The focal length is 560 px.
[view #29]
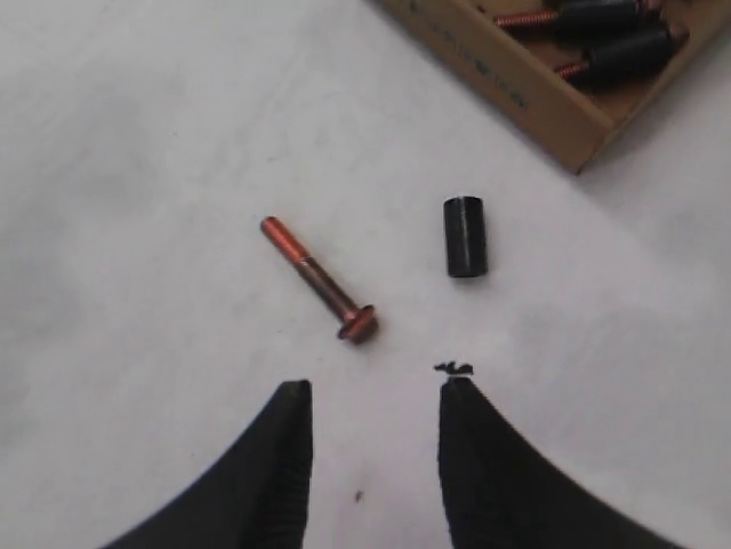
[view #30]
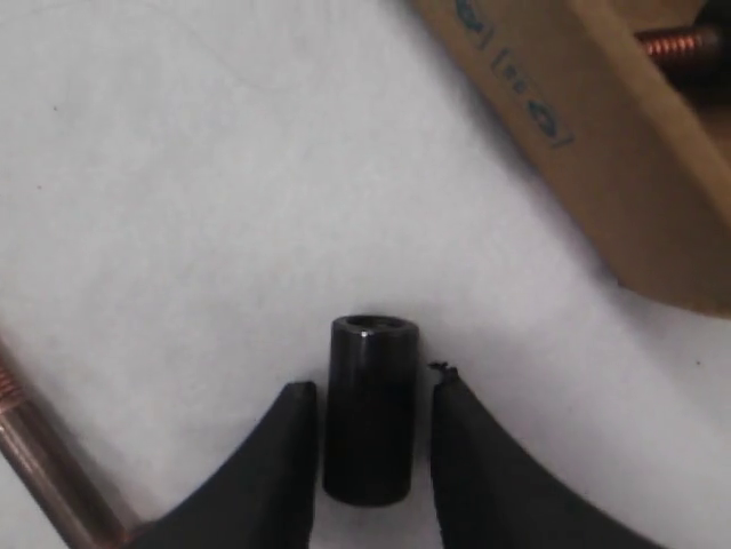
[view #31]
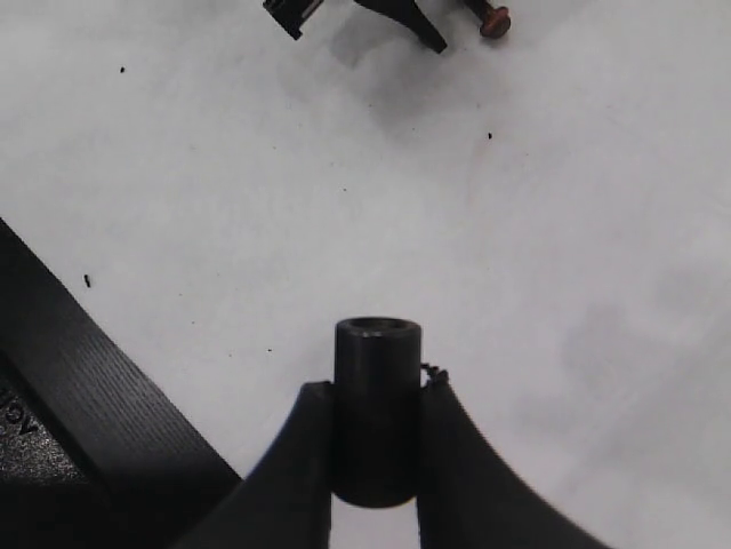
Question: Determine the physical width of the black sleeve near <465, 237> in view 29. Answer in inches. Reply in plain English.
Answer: Probably around 0.7in.

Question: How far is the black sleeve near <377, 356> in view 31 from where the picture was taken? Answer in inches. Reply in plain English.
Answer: About 4.1in from the camera.

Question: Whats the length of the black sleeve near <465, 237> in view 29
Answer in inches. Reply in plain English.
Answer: I'd say 1.4in.

